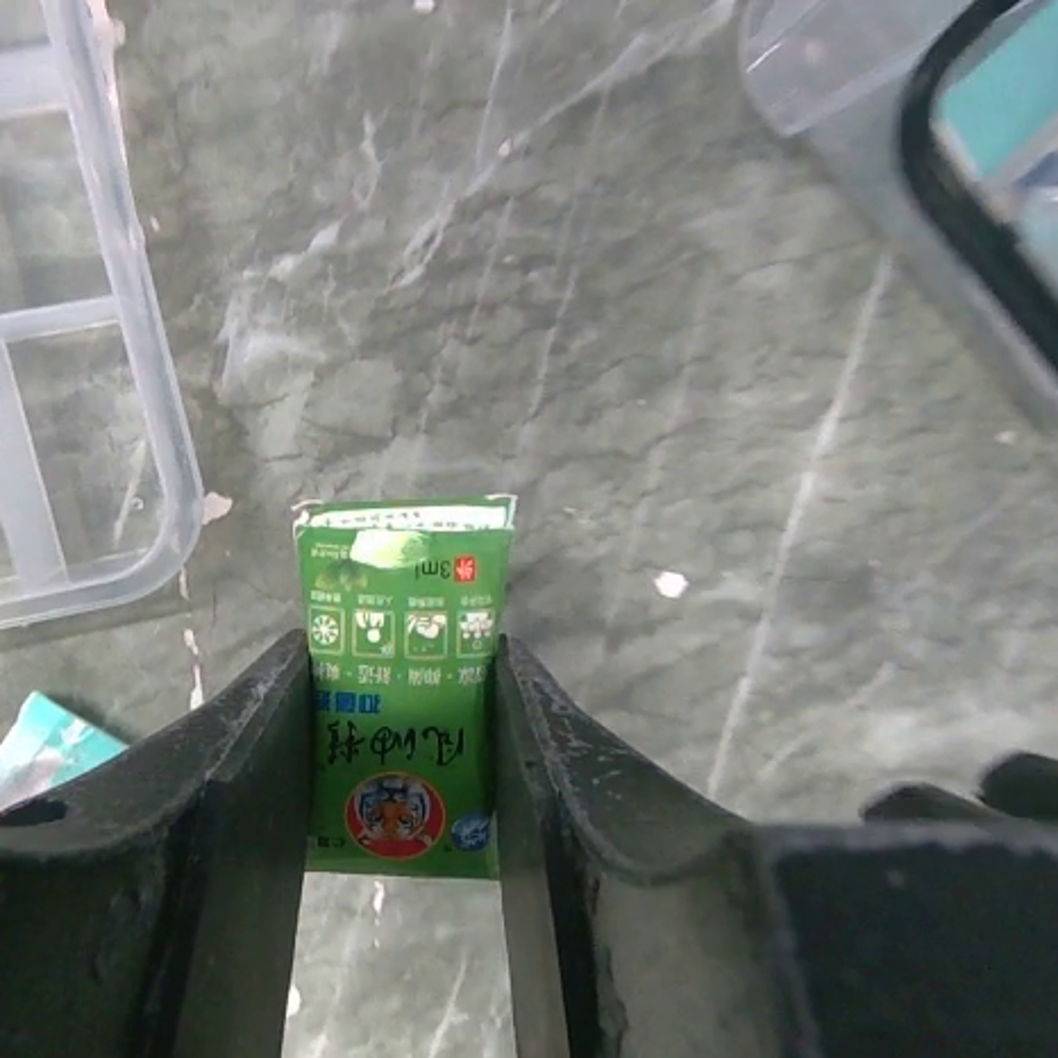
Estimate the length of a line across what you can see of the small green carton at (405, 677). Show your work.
Physical span ≈ 5.7 cm
Endpoints: (405, 502), (405, 875)
Span in the image = 875 − 502 = 373 px
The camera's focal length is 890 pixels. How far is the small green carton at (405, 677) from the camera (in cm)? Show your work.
Depth = focal length × physical span / span in the image = 890 × 5.7 / 373 = 13.6 cm
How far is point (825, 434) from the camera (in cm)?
22.2
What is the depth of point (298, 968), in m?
0.22
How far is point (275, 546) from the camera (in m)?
0.21
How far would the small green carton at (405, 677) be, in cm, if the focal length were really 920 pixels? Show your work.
Depth = focal length × physical span / span in the image = 920 × 5.7 / 373 = 14.1 cm
